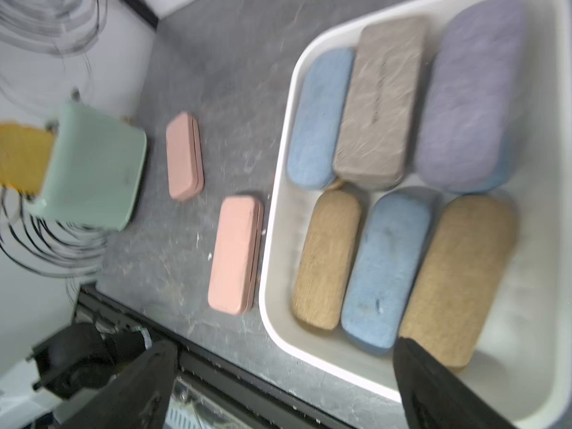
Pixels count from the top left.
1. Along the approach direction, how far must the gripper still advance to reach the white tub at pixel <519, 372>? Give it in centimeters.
About 6.0 centimeters, forward only.
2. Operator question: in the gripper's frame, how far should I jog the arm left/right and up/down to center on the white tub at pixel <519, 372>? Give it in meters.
In the tool frame, pointing the fingers straight at the white tub at pixel <519, 372> calls for a shift of 0.189 meters to the right and 0.106 meters down.
